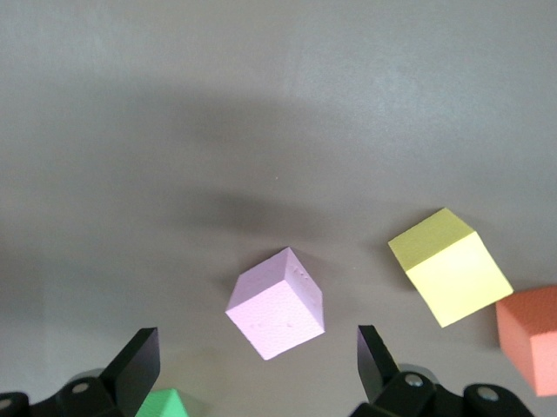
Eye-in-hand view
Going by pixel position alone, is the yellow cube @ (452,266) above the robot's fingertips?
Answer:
Yes.
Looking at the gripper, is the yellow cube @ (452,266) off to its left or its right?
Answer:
For the yellow cube @ (452,266), it's right.
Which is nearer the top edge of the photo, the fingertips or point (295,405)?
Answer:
The fingertips are closer to the top edge than point (295,405).
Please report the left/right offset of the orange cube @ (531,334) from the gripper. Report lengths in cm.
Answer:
For the orange cube @ (531,334): 21.5 centimeters to the right.
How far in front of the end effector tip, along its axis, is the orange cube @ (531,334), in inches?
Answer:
Looks like 3.9 inches.
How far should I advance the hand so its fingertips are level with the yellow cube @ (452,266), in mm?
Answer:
Estimated 93 millimeters.
